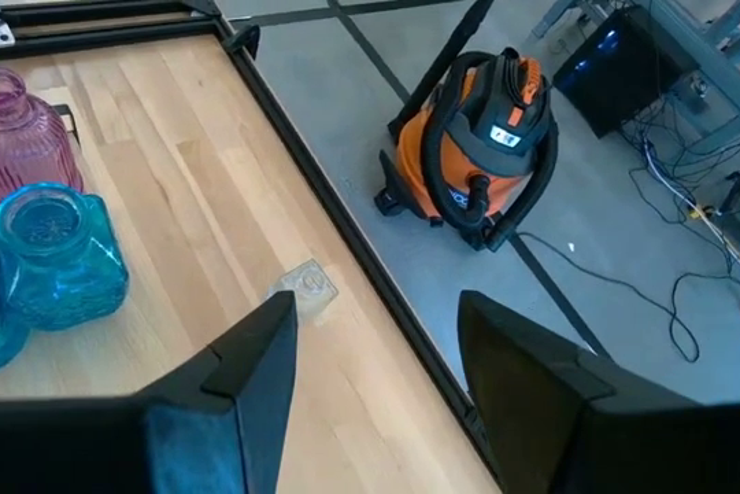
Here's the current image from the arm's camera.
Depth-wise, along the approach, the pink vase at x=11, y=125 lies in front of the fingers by seven inches.
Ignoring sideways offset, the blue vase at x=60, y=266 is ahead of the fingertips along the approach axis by five inches.
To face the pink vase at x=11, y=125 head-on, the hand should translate eight inches left and one inch up.
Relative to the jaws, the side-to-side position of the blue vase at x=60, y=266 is seven inches left.
